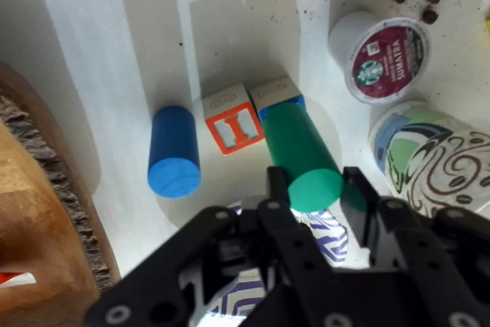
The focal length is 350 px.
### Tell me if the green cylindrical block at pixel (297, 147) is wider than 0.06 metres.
no

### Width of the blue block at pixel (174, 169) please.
0.027 metres wide.

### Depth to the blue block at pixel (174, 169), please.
Its depth is about 0.189 metres.

